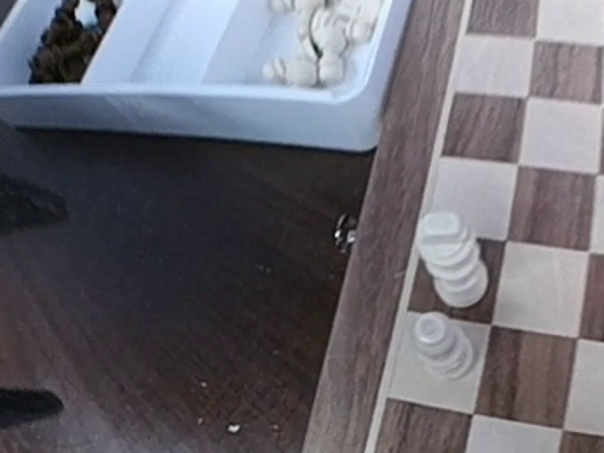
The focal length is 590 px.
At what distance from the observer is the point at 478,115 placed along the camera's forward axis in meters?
0.220

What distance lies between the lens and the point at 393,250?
0.211m

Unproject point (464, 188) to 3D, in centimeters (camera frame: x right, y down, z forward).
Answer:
(5.9, -1.4, 21.0)

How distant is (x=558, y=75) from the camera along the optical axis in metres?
0.214

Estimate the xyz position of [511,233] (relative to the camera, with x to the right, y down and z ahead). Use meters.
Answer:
(0.073, 0.002, 0.197)

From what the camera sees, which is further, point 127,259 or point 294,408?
point 127,259

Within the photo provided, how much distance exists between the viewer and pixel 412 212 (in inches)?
8.42

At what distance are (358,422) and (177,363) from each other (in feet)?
0.316

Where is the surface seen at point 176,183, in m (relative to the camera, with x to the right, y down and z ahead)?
(-0.063, -0.022, 0.291)

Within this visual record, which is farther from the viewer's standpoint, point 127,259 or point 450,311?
point 127,259

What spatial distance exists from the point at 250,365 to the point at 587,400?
0.134 m

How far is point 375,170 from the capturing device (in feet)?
0.742

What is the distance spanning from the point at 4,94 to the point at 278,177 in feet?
0.595

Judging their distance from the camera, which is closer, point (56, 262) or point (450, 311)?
point (450, 311)

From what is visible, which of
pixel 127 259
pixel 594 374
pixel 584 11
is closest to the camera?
pixel 594 374

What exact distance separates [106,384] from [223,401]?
0.211ft

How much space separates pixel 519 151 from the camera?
0.208 metres

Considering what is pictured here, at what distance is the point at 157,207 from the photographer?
0.290 metres

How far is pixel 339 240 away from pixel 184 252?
0.076m

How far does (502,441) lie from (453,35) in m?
0.166

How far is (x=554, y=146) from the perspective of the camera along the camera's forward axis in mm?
203

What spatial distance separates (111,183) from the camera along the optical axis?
0.309m

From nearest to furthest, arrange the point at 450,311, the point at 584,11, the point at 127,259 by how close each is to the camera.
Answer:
the point at 450,311, the point at 584,11, the point at 127,259
